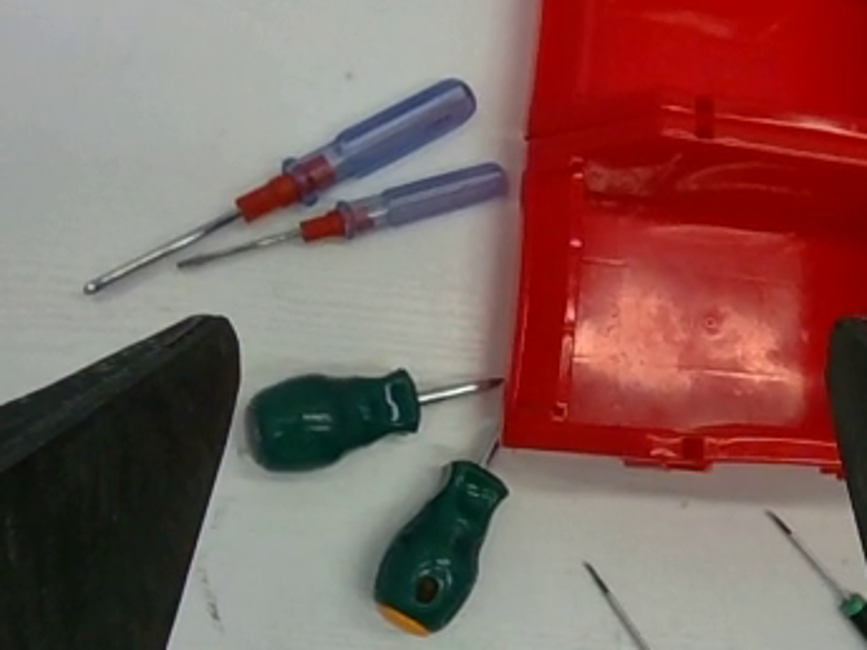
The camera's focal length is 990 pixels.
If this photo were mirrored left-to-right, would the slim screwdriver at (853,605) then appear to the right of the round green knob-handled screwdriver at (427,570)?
No.

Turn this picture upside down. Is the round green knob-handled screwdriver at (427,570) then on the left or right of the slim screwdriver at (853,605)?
Right.

